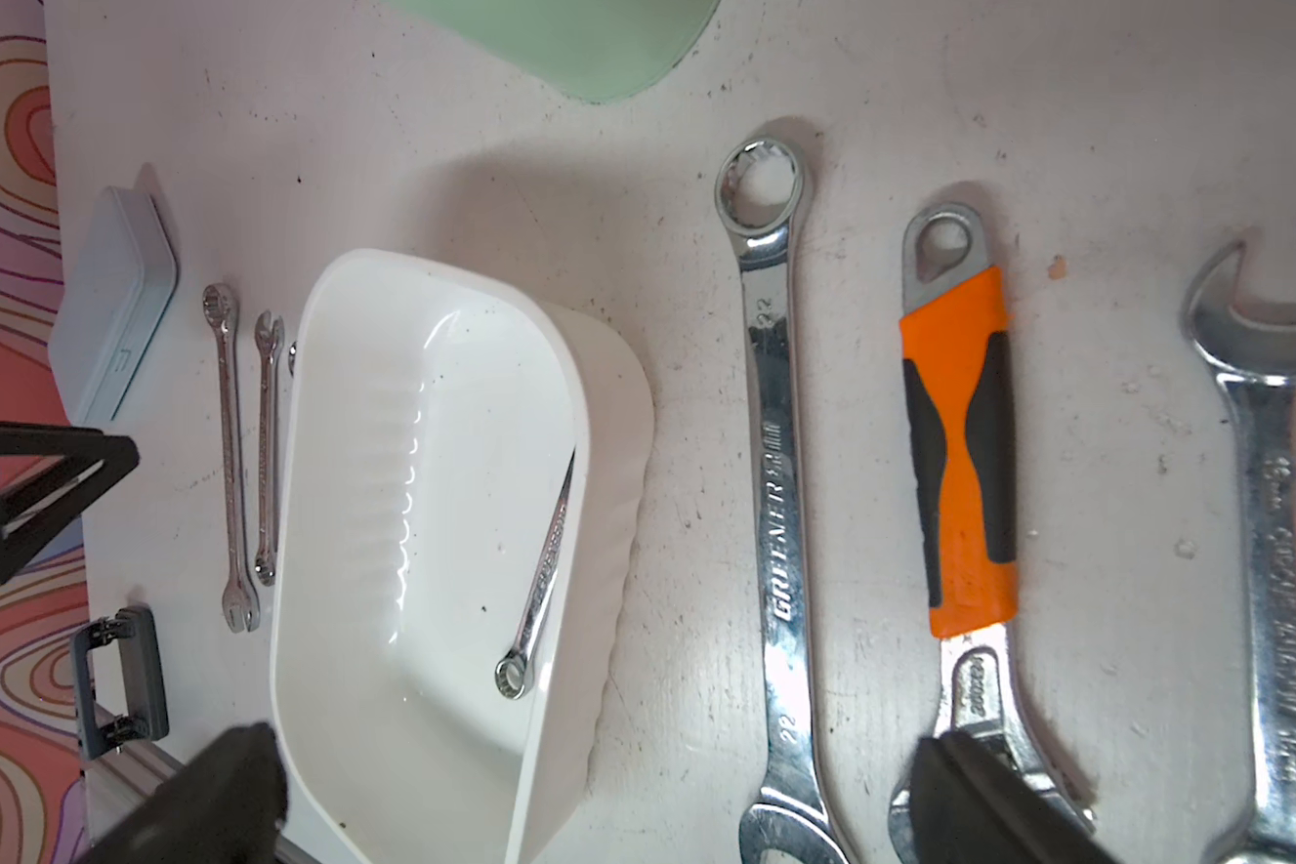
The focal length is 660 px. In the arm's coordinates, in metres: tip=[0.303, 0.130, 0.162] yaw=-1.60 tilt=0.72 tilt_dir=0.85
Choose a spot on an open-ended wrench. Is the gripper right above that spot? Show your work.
Open-ended wrench: at (1281, 862)
Going straight down, the gripper lands at: (873, 545)
Offset right in the image ≈ 0.102 m
Offset up in the image ≈ -0.062 m
Image right, in the arm's axes = (cos(yaw), sin(yaw)) = (cos(-1.60), sin(-1.60)) = (-0.029, -1.000)
Image up, in the arm's axes = (-sin(yaw), cos(yaw)) = (1.000, -0.029)
Move = offset right × image right + offset up × image up = 0.102 × (-0.029, -1.000) + (-0.062) × (1.000, -0.029) = (-0.065, -0.100) m
New position = tip + move = (0.303, 0.130) + (-0.065, -0.100) = (0.238, 0.030) m
Distance to move = √((-0.065)² + (-0.100)²) = 0.119 m
Lined up (within 0.02 m)? 0.119 ≥ 0.02, so no
